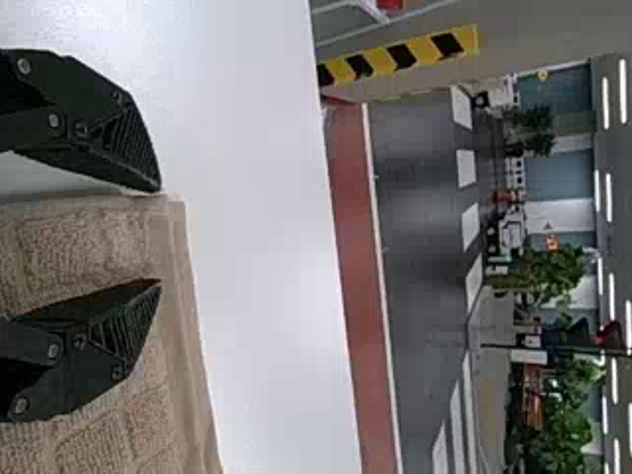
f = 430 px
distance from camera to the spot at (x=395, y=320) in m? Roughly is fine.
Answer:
It's about 3.3 metres away.
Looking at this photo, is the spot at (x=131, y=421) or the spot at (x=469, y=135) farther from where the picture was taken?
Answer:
Farther: the spot at (x=469, y=135)
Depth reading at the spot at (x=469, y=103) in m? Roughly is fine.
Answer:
The depth is 7.6 metres.
